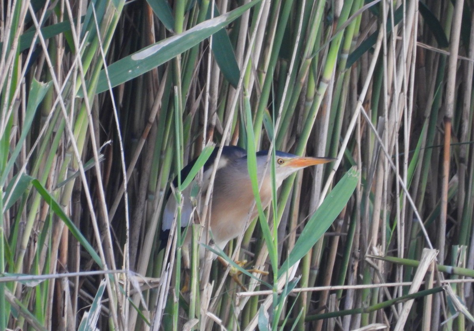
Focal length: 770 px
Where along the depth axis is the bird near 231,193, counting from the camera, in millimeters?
777

